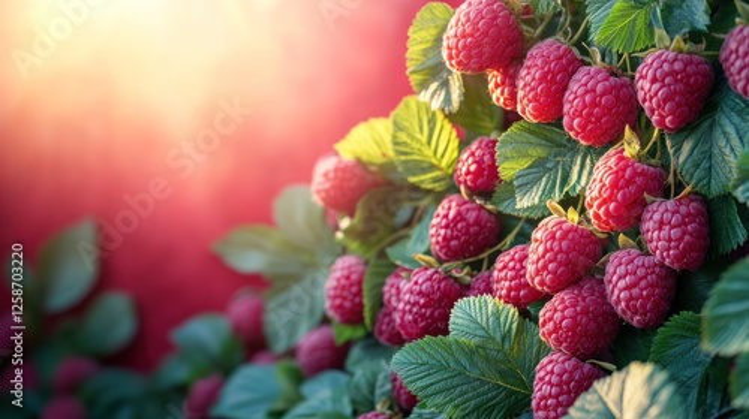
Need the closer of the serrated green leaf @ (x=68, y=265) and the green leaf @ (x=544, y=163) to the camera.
The green leaf.
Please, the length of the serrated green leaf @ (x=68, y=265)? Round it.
Approx. 4 centimetres.
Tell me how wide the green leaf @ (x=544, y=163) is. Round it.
Approx. 2 centimetres.
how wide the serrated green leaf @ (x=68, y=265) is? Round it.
Approx. 3 centimetres.
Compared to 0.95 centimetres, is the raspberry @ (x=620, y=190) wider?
Yes.
